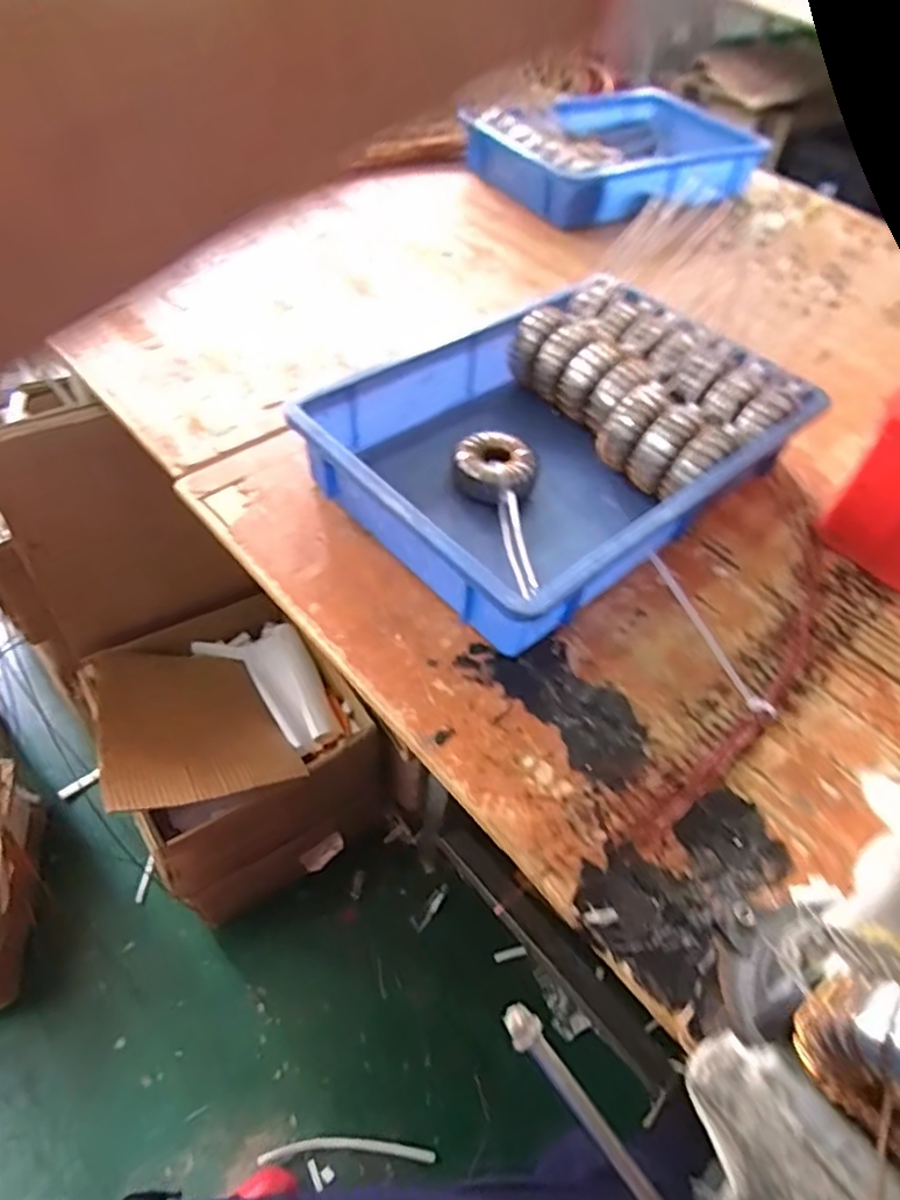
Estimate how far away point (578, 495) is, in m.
0.601
